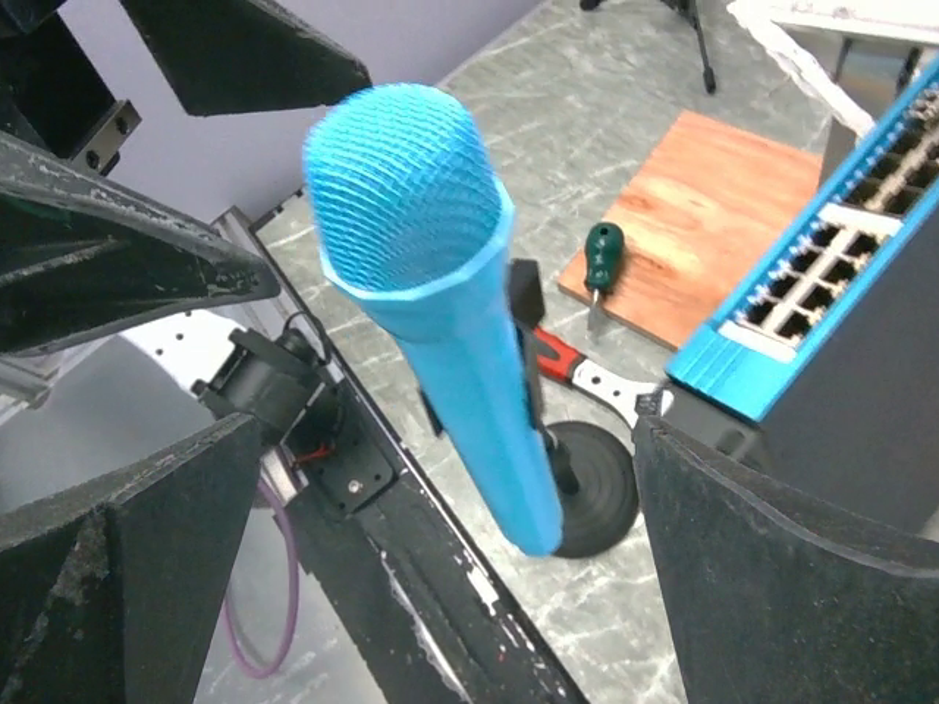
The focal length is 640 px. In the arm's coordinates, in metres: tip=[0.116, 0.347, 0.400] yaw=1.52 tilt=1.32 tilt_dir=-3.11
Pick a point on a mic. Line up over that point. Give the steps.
Mic: pixel (414, 211)
Where the gripper would land: (608, 582)
Error right in the image: about 0.003 m
Error up in the image: about 0.040 m
Image right, in the arm's axes = (cos(yaw), sin(yaw)) = (cos(1.52), sin(1.52)) = (0.051, 0.999)
Image up, in the arm's axes = (-sin(yaw), cos(yaw)) = (-0.999, 0.051)
Move = error right * image right + error up * image up = 0.003 * (0.051, 0.999) + 0.040 * (-0.999, 0.051) = (-0.040, 0.005) m
Target = tip + move = (0.116, 0.347) + (-0.040, 0.005) = (0.076, 0.352) m
Distance to move = sqrt((-0.040)^2 + 0.005^2) = 0.040 m
Lined up before the move (within 0.02 m)? 0.040 >= 0.02, so no
